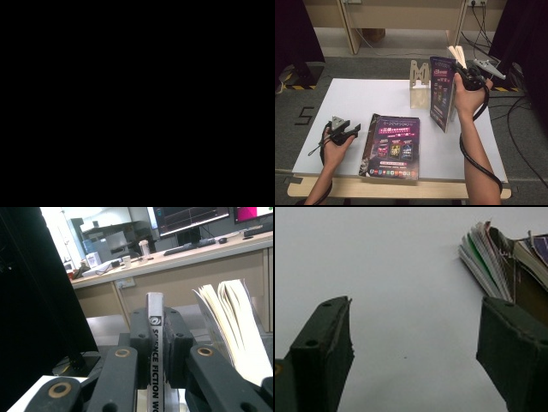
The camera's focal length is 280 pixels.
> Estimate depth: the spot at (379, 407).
about 4.8in
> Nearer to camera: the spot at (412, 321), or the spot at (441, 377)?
the spot at (441, 377)
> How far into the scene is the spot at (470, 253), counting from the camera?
about 6.8in
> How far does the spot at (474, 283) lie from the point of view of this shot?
about 6.9in
